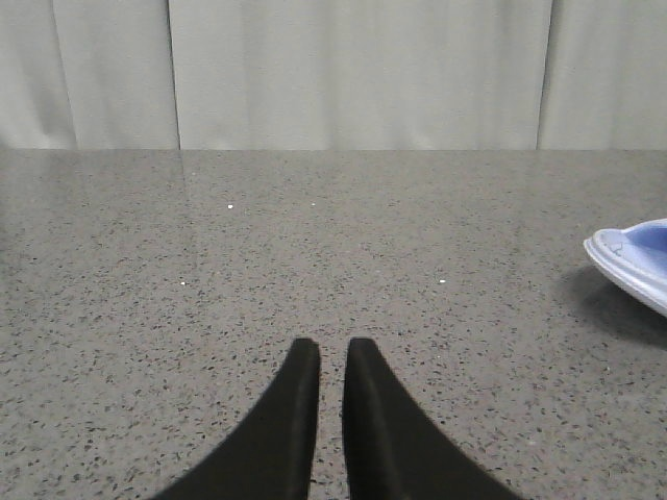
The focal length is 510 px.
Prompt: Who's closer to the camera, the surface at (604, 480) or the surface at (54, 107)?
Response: the surface at (604, 480)

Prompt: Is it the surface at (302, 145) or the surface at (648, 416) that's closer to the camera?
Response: the surface at (648, 416)

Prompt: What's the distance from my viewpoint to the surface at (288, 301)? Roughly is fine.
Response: 307 mm

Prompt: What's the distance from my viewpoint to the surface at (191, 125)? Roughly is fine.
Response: 606 mm

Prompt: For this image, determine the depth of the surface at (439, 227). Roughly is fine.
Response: 411 mm

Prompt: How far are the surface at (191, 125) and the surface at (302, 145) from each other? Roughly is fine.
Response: 133 mm

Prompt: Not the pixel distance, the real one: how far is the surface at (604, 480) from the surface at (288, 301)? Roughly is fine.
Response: 179 mm

